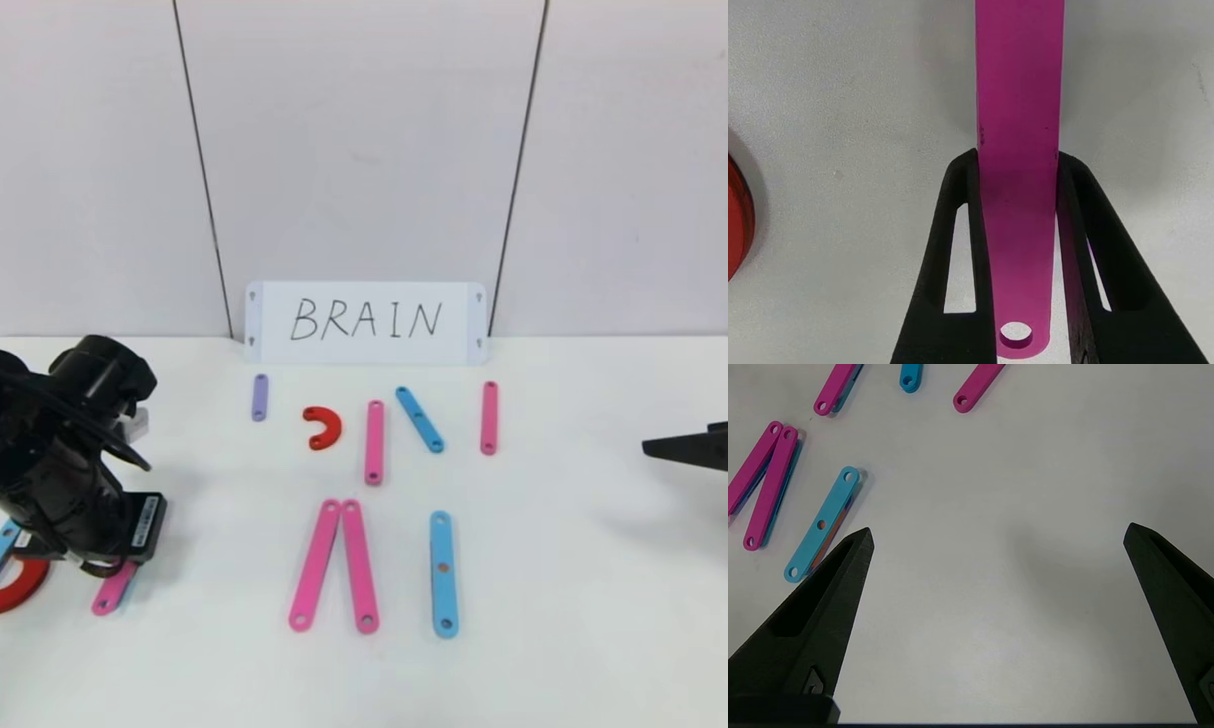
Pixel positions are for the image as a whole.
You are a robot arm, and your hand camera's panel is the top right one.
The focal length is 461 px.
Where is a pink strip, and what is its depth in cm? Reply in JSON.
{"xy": [1020, 76], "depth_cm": 10.1}
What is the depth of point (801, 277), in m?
0.15
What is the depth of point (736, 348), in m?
0.17
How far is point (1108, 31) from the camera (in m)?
0.12
